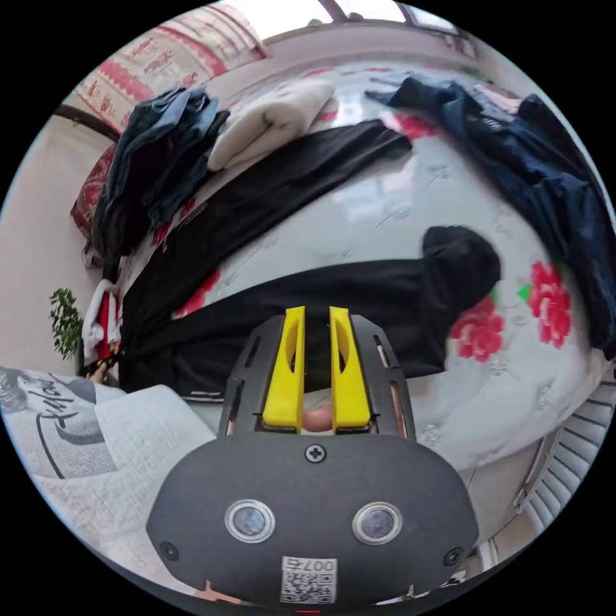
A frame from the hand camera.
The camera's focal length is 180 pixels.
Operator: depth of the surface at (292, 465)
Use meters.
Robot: 0.042 m
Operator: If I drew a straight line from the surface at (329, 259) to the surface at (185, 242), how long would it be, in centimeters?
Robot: 38.3 cm
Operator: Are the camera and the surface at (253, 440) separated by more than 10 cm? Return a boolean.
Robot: false
